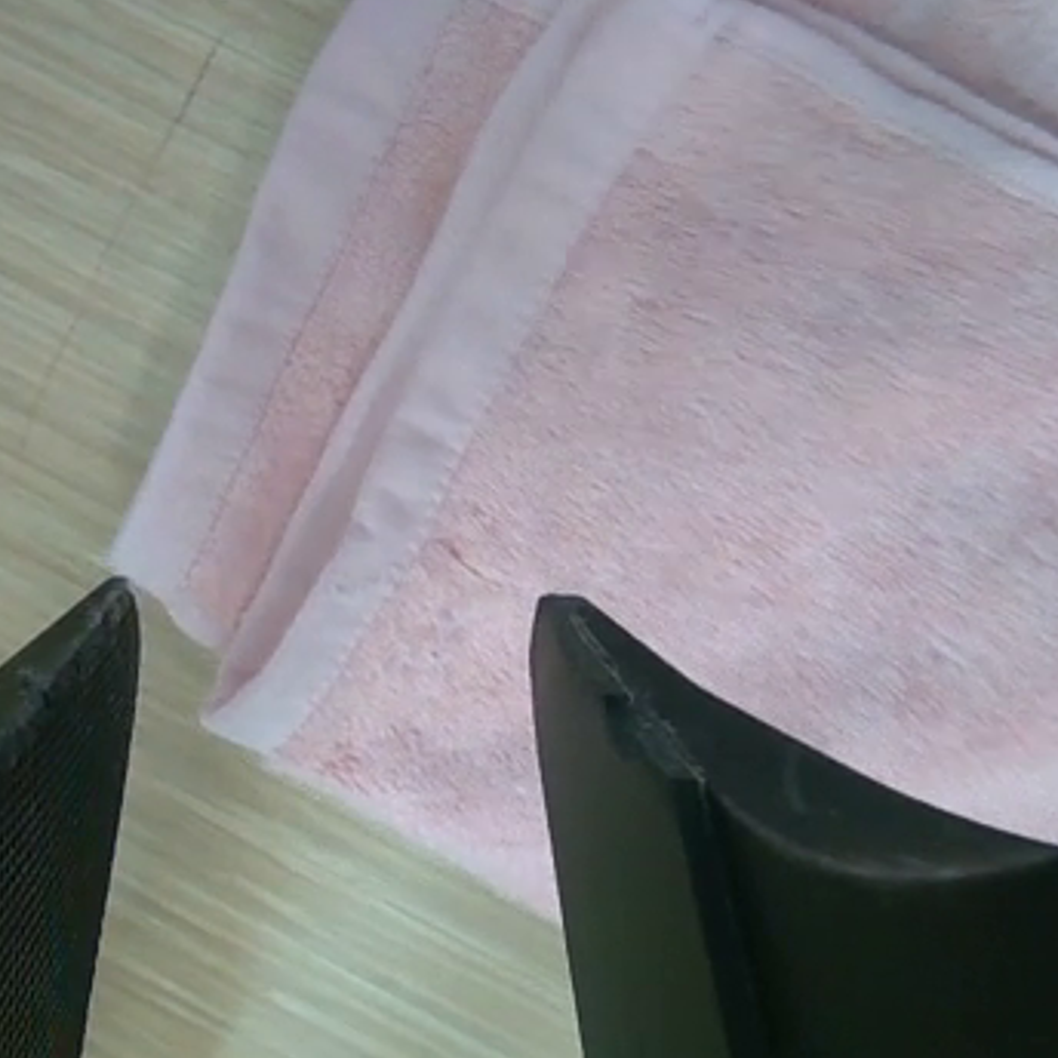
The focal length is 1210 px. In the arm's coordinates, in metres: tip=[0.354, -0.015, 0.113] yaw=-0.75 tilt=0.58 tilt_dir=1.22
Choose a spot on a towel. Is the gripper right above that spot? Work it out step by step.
Towel: at (672, 290)
Where the gripper would land: (471, 403)
Gap right in the picture: about 0.036 m
Gap up in the picture: about 0.024 m
Picture right, in the arm's axes = (cos(yaw), sin(yaw)) = (cos(-0.75), sin(-0.75)) = (0.732, -0.682)
Picture up, in the arm's axes = (-sin(yaw), cos(yaw)) = (0.682, 0.732)
Move = gap right * picture right + gap up * picture up = 0.036 * (0.732, -0.682) + 0.024 * (0.682, 0.732) = (0.043, -0.007) m
Goal = tip + move = (0.354, -0.015) + (0.043, -0.007) = (0.397, -0.022) m
Length of the move = sqrt(0.043^2 + (-0.007)^2) = 0.044 m
Lined up (within 0.02 m)? 0.044 >= 0.02, so no
